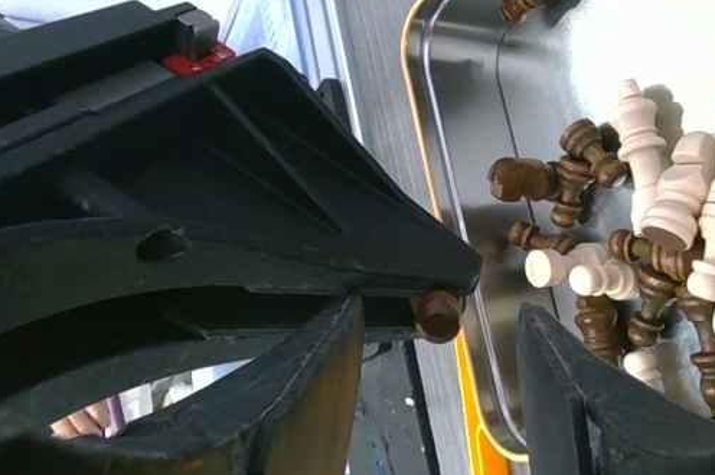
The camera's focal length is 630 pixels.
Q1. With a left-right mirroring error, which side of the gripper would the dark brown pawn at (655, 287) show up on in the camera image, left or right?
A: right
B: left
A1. B

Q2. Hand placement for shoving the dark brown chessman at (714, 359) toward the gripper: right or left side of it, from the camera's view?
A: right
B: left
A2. A

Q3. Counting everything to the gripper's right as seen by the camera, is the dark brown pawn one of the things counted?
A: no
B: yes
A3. B

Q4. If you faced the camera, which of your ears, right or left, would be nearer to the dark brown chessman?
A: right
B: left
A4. B

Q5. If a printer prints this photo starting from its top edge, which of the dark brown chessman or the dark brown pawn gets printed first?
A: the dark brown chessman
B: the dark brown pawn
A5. B

